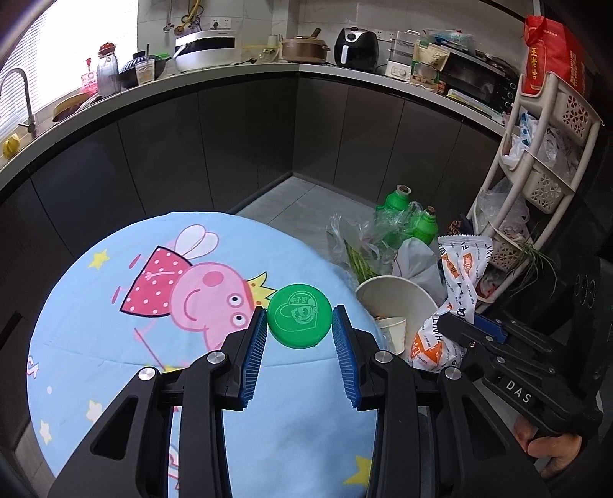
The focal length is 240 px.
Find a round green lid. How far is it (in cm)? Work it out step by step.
Position in the image: (300, 321)
Edge pixels: (299, 283), (299, 349)
Apparent size = 349 - 283 = 66 px
Physical size ~ 3.7 cm
Depth = focal length * physical size / apparent size = 240 * 3.7 / 66 = 13.5 cm
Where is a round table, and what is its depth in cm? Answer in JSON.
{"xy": [114, 345], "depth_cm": 21.9}
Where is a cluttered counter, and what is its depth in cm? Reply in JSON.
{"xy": [267, 66], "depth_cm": 85.2}
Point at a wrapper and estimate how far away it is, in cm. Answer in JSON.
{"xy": [456, 291], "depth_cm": 16.7}
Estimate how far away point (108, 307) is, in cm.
25.1
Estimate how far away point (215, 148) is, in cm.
90.8
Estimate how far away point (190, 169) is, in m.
0.857
